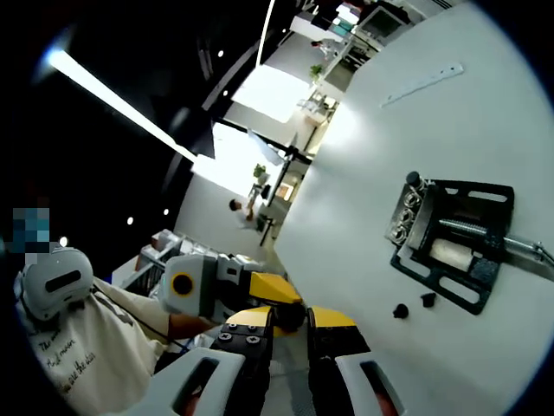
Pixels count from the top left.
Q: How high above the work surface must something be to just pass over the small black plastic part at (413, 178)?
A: 67 mm
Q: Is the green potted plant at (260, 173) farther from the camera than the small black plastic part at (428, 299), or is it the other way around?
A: The green potted plant
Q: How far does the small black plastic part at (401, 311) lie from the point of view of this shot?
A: 166 mm
